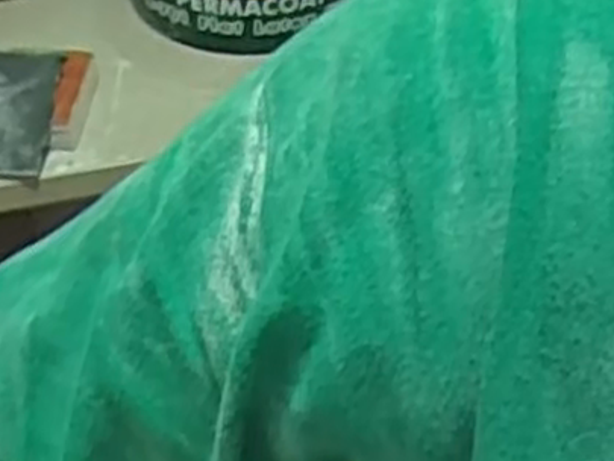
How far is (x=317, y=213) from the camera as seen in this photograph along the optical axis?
8.59 inches

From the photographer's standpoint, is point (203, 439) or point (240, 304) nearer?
point (240, 304)

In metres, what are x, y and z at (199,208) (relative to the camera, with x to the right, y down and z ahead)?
(-0.024, -0.005, 0.247)

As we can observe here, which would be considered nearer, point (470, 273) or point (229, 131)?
point (470, 273)

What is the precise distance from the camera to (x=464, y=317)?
21.2 cm

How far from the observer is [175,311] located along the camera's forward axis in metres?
0.253

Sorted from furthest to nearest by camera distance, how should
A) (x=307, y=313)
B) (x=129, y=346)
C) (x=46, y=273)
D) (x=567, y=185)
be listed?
(x=46, y=273)
(x=129, y=346)
(x=307, y=313)
(x=567, y=185)

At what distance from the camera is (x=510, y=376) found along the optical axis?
203 millimetres

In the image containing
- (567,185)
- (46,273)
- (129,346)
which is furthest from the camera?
(46,273)

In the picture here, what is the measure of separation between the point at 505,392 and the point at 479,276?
0.071 feet

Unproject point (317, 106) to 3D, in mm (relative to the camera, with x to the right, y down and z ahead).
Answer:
(2, -25, 229)

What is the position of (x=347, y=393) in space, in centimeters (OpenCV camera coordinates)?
(0.8, 3.3, 22.7)

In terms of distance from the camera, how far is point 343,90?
0.728 ft

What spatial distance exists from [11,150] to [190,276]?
1.172 feet

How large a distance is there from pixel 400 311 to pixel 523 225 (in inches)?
1.28

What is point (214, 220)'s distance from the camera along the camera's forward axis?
245mm

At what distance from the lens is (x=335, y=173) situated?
21.7 centimetres

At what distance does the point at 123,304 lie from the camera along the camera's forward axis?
0.836 ft

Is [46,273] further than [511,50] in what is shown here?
Yes

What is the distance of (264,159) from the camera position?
0.237 meters

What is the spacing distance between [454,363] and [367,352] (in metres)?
0.017

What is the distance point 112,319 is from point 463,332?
3.41 inches

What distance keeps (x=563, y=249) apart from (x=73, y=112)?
0.438 meters
